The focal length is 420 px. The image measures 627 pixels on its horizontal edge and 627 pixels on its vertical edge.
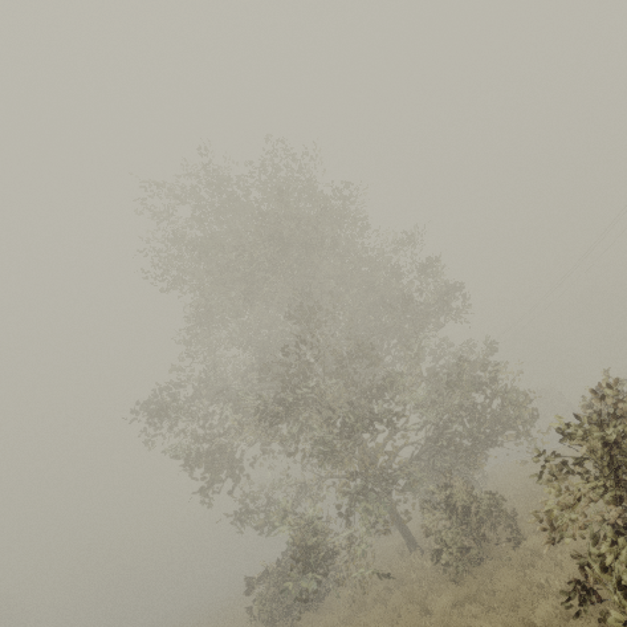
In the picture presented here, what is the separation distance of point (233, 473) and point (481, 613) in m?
12.5

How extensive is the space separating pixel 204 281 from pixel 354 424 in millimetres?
9968

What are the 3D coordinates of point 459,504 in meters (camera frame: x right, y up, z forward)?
(4.28, -5.58, 12.00)

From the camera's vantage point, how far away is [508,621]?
7555 mm

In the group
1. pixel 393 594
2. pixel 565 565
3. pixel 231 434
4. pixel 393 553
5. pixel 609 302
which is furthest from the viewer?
pixel 609 302

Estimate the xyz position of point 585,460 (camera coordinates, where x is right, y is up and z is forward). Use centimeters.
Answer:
(418, -227, 617)

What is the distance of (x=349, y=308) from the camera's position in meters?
21.9

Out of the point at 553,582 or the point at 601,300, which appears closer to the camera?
the point at 553,582

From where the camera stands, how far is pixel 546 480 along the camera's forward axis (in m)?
5.89

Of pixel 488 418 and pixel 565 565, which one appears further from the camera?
pixel 488 418

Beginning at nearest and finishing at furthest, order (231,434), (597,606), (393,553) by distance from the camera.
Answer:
(597,606) → (231,434) → (393,553)

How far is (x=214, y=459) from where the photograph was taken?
18.6 meters

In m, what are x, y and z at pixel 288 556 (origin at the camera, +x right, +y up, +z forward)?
(-1.13, -11.57, 20.20)

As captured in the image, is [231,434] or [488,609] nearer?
[488,609]

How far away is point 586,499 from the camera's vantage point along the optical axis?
523 cm

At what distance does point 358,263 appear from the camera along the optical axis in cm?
2062

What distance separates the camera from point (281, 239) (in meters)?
16.6
